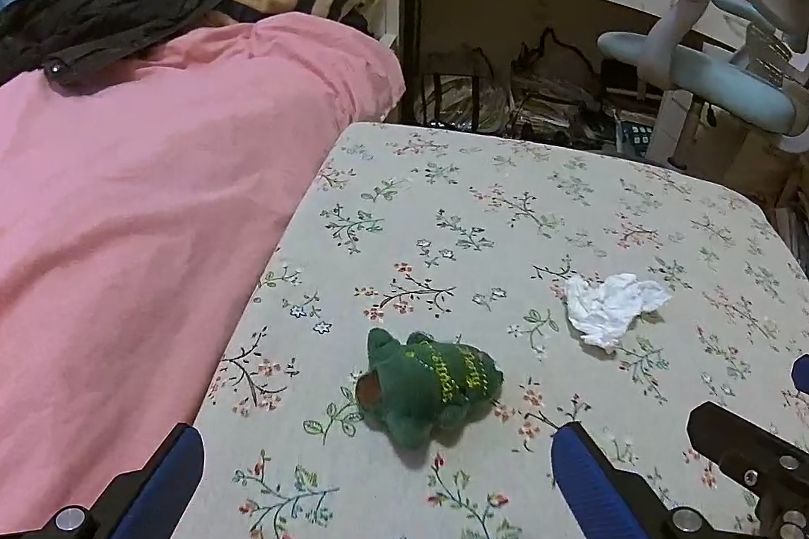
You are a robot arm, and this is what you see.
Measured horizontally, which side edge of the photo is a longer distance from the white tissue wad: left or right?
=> Left.
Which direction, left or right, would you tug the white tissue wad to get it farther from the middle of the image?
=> Right.
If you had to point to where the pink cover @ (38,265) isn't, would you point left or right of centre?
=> Right.
